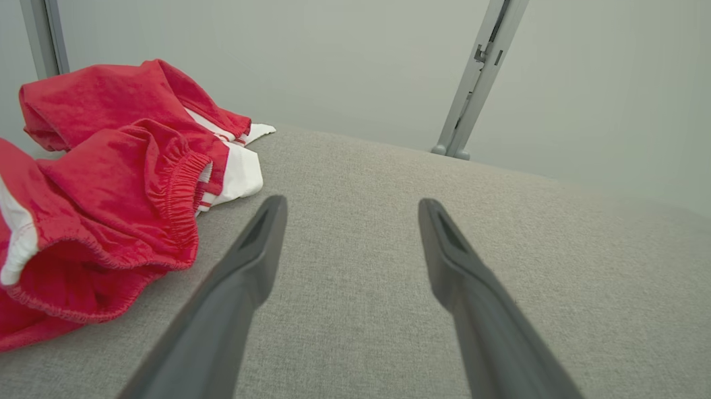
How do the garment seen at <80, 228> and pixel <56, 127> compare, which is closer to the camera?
The garment seen at <80, 228>, it seems.
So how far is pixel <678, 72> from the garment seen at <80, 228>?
The distance is about 113.9 cm.
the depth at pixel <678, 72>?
Around 76.8 cm.
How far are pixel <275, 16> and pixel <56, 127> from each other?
About 59.1 cm apart.
